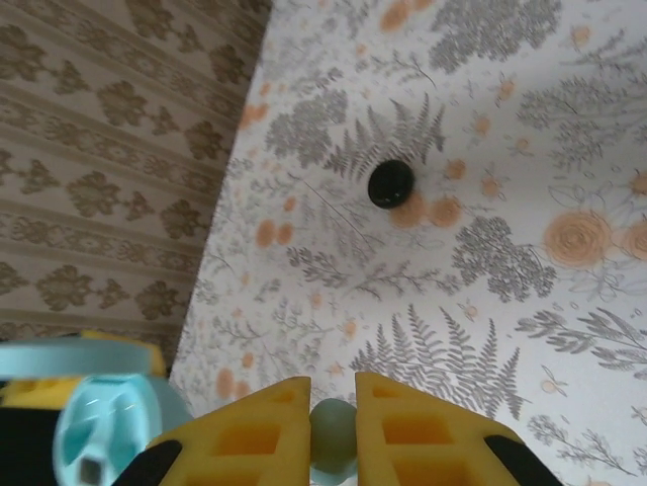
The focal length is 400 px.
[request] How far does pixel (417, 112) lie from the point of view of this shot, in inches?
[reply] 15.7 in
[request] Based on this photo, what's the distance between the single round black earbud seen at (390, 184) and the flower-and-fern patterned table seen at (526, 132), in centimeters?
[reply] 12.2 cm
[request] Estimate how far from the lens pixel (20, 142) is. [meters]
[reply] 0.510 m
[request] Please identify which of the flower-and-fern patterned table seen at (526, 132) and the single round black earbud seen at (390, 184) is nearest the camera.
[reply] the flower-and-fern patterned table
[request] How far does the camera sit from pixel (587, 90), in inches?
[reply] 11.5 in
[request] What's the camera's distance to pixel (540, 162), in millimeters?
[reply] 306 mm
